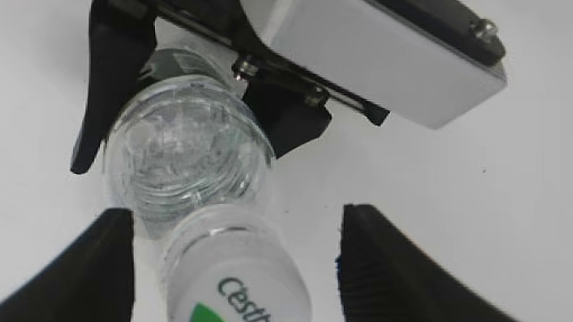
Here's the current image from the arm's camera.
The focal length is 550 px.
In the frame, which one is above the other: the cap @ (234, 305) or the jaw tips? the jaw tips
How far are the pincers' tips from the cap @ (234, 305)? 14 mm
